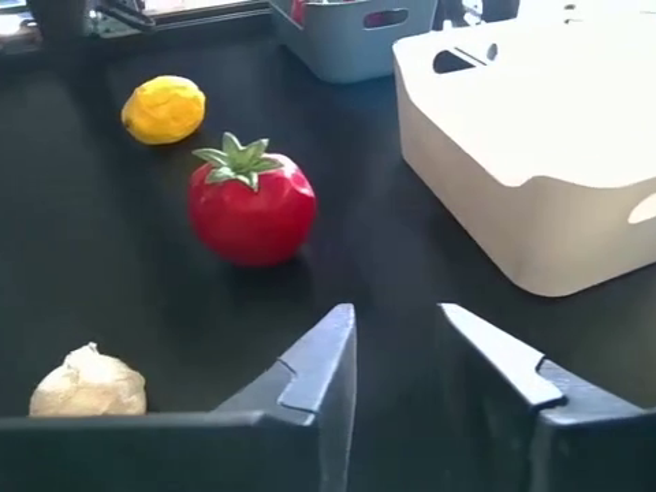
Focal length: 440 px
- the point at x=167, y=230 depth from viewpoint: 30.2 cm
- the point at x=649, y=246 depth estimate: 22.9 cm
- measured depth of the point at x=522, y=134: 35.1 cm
